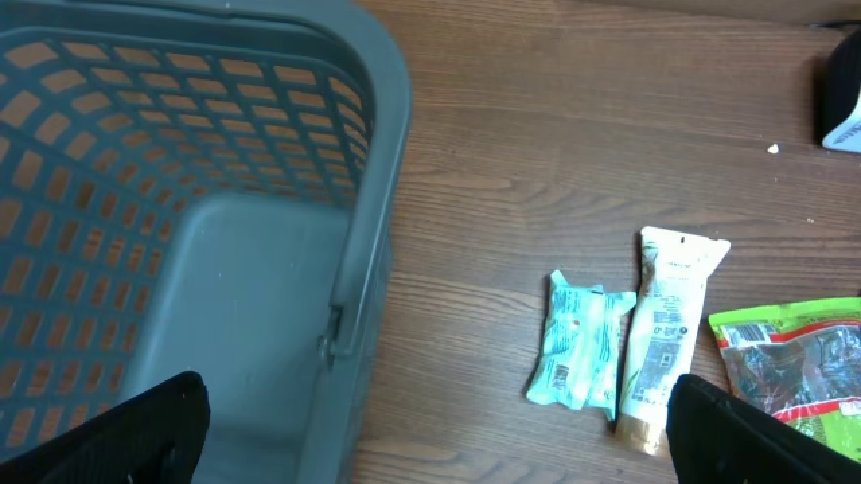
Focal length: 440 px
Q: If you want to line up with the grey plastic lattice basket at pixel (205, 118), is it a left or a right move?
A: Left.
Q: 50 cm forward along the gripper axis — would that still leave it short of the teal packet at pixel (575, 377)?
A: Nope.
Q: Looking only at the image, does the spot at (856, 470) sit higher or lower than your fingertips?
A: Lower.
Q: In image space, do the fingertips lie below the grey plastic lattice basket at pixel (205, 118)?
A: Yep.
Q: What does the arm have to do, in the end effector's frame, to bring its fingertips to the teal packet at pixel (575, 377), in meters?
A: 0.131 m to the right, then 0.213 m down, then 0.234 m forward.
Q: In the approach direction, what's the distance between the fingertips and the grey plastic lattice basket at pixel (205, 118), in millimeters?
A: 264 mm.
